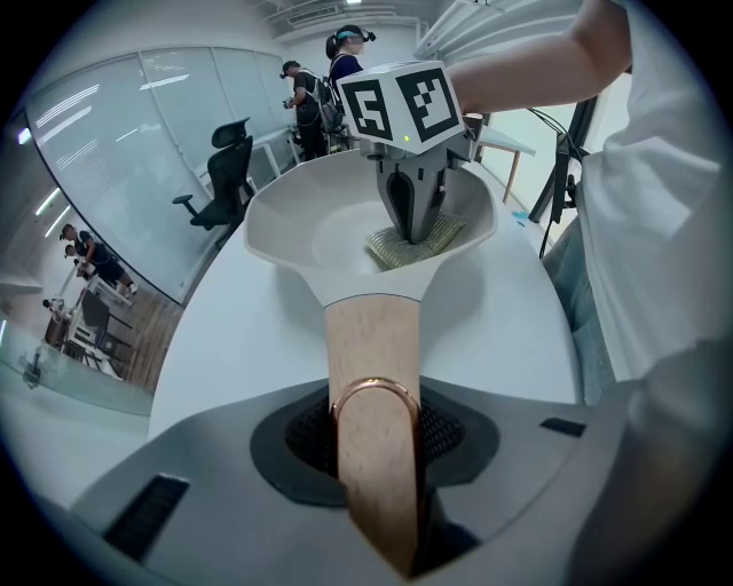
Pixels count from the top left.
(1) Based on this photo, what's the distance between the spot at (x=482, y=165) and the scrubber located at (x=408, y=247), in meters? Roughly is fine. Reply in plain English.
Solution: Roughly 3.17 meters.
(2) Based on this photo, what's the distance between the spot at (x=514, y=373) and the spot at (x=343, y=244), in meters? Roughly is fine. Reply in plain English.
Solution: Roughly 0.29 meters.
(3) Based on this photo, what's the distance between the spot at (x=356, y=173) and the spot at (x=438, y=364), in meters? Roughly is fine. Reply in plain English.
Solution: Roughly 0.34 meters.
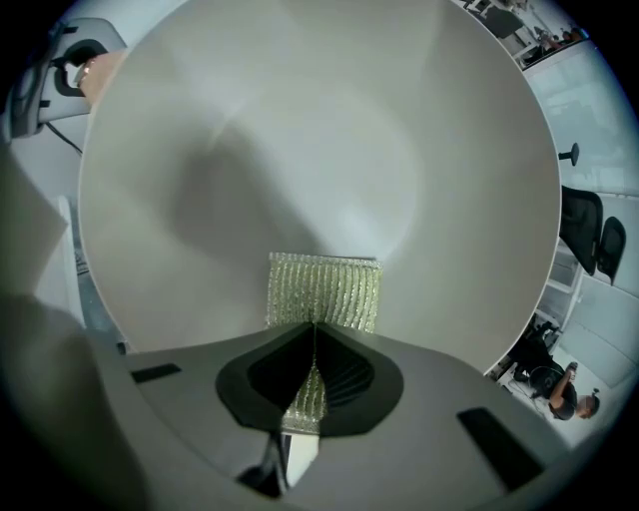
(4) Based on this photo, what's the distance between the green scrubber located at (x=323, y=290) and the spot at (x=305, y=274), in meters? Roughly is fine. Reply in plain English.
Solution: Roughly 0.02 meters.
(5) Based on this photo, what's the distance between the spot at (x=337, y=299) and the spot at (x=345, y=262), in meters? Roughly is fine. Reply in plain English.
Solution: Roughly 0.03 meters.
(6) Based on this photo, what's the distance between the spot at (x=326, y=287) and the spot at (x=373, y=286), in meters? Roughly is fine. Reply in plain English.
Solution: Roughly 0.04 meters.
